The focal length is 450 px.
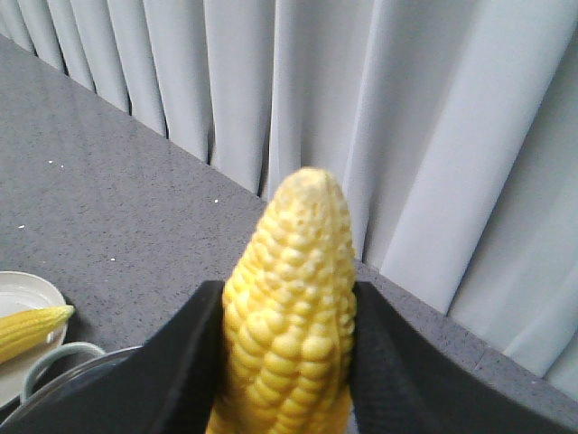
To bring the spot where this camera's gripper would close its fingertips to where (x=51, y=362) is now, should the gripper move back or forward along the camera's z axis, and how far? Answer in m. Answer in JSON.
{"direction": "forward", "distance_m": 0.273}

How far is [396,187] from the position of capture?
56.1cm

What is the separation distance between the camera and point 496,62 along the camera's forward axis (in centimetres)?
40.0

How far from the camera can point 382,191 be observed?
1.886ft

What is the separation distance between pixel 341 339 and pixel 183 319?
3.7 centimetres

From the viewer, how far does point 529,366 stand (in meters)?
0.536

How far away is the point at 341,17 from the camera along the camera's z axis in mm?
506

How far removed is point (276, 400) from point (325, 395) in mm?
12

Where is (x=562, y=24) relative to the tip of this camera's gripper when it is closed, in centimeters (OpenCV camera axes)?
(21.1, -16.8, 22.7)

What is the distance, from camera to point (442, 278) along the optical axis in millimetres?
556

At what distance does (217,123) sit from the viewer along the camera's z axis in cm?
72.8

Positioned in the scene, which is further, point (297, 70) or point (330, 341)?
point (297, 70)

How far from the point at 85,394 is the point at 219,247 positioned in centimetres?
59.9

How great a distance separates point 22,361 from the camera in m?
0.494

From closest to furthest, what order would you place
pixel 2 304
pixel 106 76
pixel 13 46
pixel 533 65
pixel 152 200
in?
1. pixel 533 65
2. pixel 2 304
3. pixel 152 200
4. pixel 106 76
5. pixel 13 46

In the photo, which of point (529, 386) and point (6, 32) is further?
point (6, 32)

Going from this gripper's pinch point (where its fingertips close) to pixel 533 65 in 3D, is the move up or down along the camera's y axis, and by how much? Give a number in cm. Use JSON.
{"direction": "up", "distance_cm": 14.5}

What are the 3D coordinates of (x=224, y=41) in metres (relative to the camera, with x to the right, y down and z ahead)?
(-0.089, -0.224, 0.618)

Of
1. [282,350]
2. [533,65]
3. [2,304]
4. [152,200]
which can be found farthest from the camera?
[152,200]

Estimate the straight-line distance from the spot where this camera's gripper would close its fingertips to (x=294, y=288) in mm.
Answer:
23

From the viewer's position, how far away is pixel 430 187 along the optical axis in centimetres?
50.7

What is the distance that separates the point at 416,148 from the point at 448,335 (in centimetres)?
24.2

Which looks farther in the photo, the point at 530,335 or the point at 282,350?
the point at 530,335

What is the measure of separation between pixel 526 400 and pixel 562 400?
4.2 centimetres

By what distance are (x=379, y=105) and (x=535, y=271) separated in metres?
0.249

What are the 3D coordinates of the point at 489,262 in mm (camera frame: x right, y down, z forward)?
(235, 69, 526)

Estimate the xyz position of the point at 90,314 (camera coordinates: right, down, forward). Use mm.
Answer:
(-245, 137, 556)
